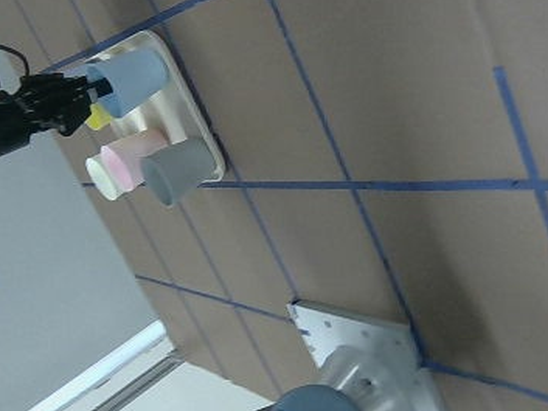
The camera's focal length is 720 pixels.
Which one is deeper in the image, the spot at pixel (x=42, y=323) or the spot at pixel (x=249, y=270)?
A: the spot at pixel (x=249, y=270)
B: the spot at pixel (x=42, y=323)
B
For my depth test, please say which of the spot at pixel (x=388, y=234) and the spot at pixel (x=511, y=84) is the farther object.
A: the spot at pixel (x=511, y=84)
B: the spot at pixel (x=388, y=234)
B
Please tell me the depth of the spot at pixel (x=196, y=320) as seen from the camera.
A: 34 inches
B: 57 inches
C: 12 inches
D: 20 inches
B
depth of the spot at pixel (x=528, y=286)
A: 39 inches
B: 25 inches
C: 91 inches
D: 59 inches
B
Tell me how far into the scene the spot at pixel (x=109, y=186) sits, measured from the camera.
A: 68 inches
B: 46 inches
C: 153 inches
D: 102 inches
B
